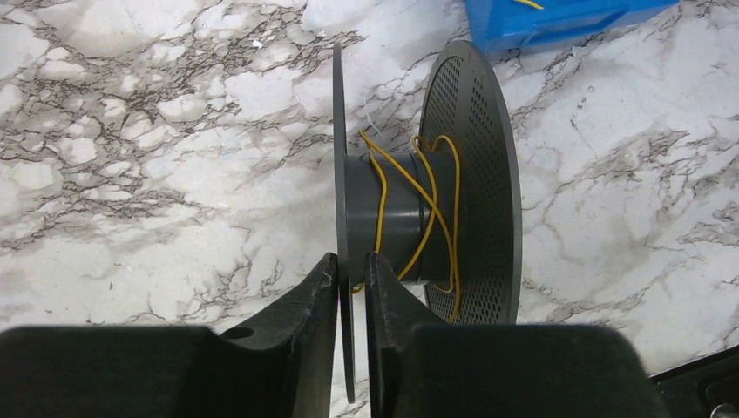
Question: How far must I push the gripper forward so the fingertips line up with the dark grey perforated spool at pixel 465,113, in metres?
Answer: Along where the gripper points, the separation between its tips and the dark grey perforated spool at pixel 465,113 is 0.080 m.

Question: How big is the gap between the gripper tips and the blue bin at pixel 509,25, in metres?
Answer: Measured at the fingertips, my distance to the blue bin at pixel 509,25 is 0.227 m.

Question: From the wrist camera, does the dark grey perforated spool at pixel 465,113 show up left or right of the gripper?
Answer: To center on the dark grey perforated spool at pixel 465,113, the arm must translate right.

